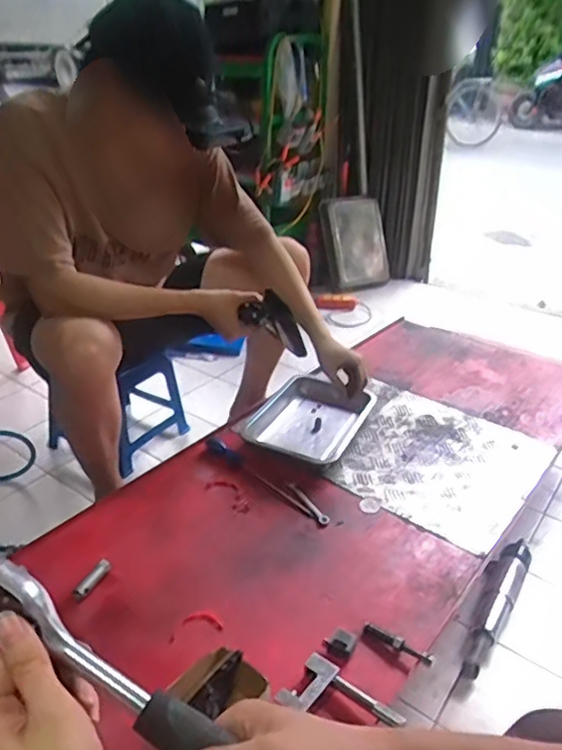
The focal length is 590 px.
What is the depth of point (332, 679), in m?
0.742
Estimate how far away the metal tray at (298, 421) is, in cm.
129.6
